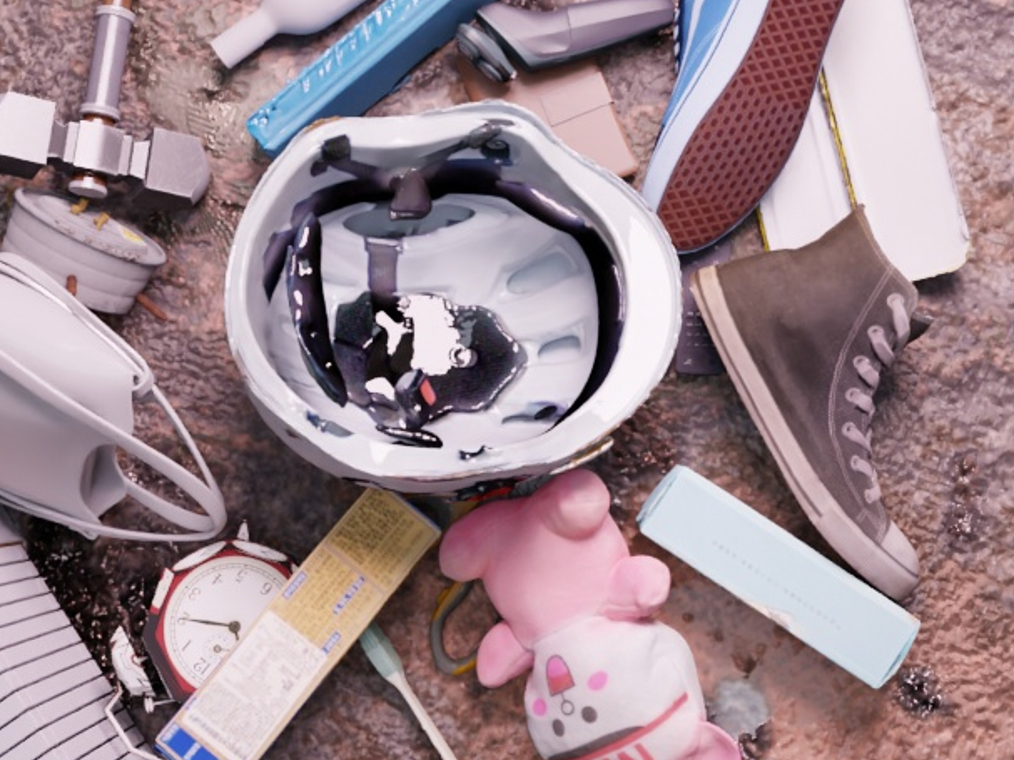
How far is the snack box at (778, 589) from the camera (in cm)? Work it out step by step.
Endpoints: (650, 492), (903, 658)
True size ≈ 18.8 cm
Size in the image = √((903 - 650)² + (658 - 492)²) = 303 px
Focal length ≈ 1530 px
Depth = focal length · true size / size in the image = 1530 · 18.8 / 303 = 94.9 cm
